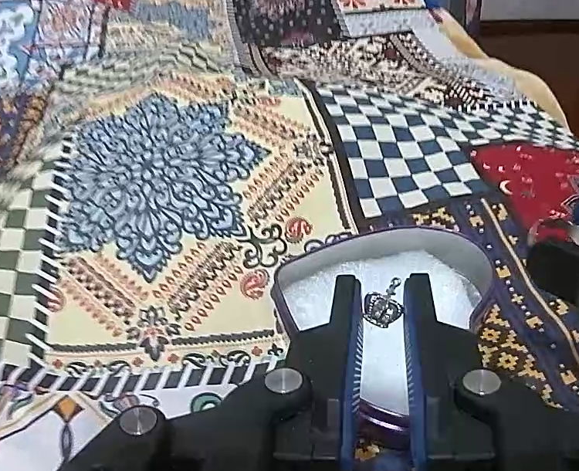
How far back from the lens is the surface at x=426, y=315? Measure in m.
0.10
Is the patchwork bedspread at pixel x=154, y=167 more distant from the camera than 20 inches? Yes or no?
no
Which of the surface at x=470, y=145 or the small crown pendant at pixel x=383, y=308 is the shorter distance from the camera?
small crown pendant at pixel x=383, y=308
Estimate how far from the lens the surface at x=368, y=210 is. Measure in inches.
11
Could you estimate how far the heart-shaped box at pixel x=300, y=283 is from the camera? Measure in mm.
213
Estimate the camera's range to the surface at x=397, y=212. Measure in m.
0.27
